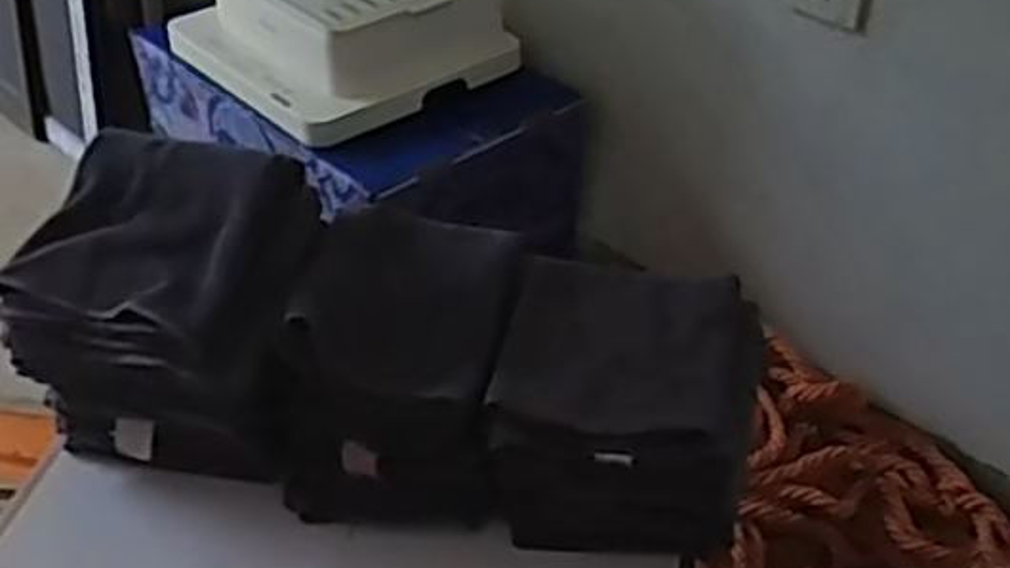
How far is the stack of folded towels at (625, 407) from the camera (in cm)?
79.3
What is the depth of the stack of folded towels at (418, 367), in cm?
81.3
